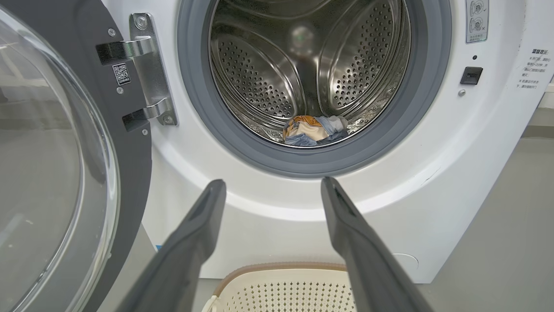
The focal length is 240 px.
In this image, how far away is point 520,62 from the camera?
248 mm

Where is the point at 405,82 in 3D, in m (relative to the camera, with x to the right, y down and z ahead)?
(0.169, -0.096, 0.306)

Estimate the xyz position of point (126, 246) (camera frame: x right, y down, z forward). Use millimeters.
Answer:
(-183, 111, 294)

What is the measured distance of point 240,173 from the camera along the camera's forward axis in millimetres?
380

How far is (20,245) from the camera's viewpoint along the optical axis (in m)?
0.19

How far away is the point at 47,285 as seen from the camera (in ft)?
0.68

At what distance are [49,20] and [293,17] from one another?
487mm

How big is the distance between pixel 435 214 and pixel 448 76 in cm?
22.5

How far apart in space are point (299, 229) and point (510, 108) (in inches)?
13.55

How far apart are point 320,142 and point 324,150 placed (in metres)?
0.05

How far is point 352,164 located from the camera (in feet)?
1.18

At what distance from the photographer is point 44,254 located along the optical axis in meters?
0.20

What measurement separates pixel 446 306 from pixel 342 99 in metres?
0.51

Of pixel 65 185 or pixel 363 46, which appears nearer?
pixel 65 185

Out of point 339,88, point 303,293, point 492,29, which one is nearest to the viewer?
point 492,29

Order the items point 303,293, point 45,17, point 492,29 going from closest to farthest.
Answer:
1. point 45,17
2. point 492,29
3. point 303,293

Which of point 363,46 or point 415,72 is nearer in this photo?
point 415,72

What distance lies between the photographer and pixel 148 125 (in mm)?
286

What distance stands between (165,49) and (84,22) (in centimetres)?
9.0

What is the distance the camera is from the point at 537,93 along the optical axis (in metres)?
0.27

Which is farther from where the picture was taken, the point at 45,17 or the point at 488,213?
the point at 488,213

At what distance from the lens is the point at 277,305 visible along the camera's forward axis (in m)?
0.47

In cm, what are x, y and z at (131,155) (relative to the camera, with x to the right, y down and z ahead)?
(-16.7, 0.0, 27.3)
